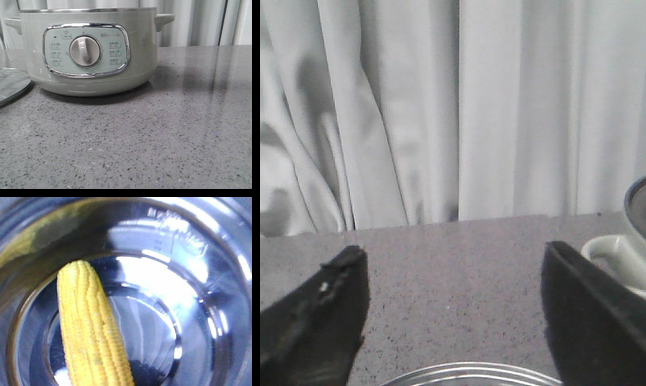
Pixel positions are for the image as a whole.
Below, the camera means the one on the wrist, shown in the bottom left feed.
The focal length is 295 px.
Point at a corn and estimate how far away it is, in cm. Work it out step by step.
Location: (96, 373)
Edges: (64, 354), (123, 342)
Size in pixels = √((123 - 64)² + (354 - 342)²) = 60 px
Real size ≈ 4.8 cm
Depth = focal length · real size / size in pixels = 295 · 4.8 / 60 = 23.6 cm
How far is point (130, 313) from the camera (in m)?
0.301
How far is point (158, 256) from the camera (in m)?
0.276
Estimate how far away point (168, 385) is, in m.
0.267
